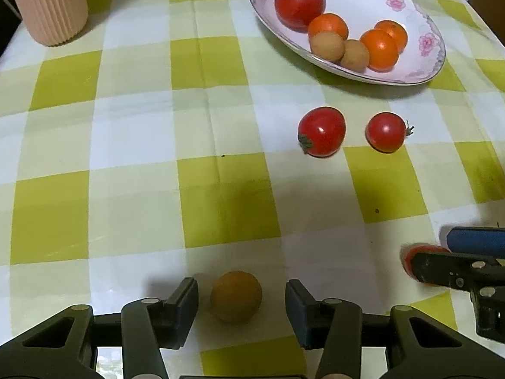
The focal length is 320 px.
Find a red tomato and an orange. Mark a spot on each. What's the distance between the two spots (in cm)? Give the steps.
Red tomato: at (322, 127), depth: about 18.9 cm
Orange: at (379, 43), depth: about 21.1 cm
Difference in the image plane: about 9.9 cm
Depth difference = 21.1 - 18.9 = 2.2 cm
Distance = sqrt(difference in the image plane^2 + depth difference^2) = sqrt(9.9^2 + 2.2^2) = 10.1 cm
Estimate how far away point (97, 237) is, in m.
0.172
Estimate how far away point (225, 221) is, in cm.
18.6
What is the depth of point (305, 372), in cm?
16.1
